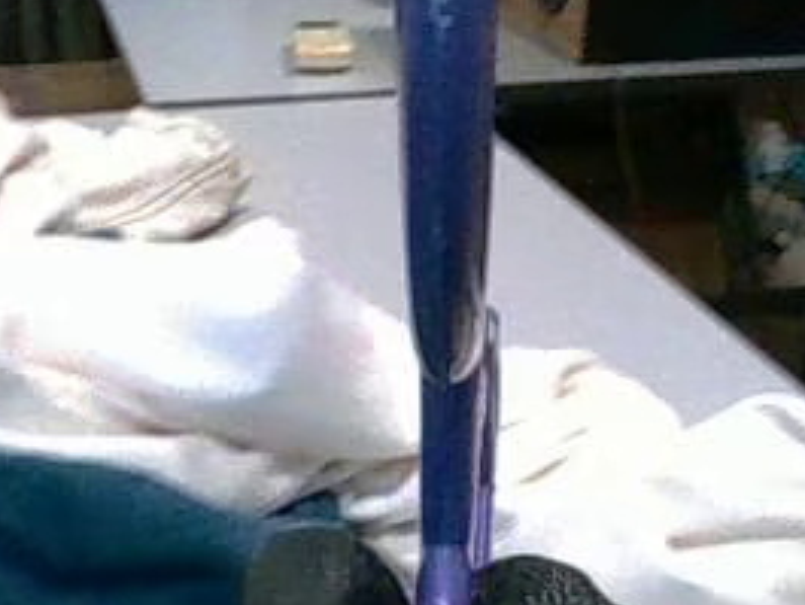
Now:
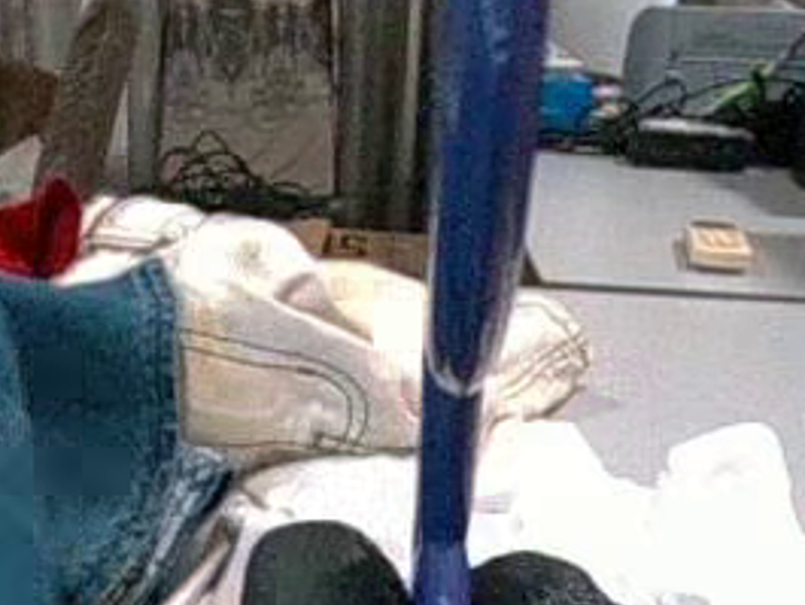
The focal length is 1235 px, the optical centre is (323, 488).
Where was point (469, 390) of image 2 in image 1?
on the gripper
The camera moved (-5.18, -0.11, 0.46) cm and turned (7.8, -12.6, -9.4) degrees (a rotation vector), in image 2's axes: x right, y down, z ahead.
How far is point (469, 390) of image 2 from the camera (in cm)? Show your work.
Match in image 1: it moves with the camera, so can't triangulate
Estimated depth: about 7.7 cm
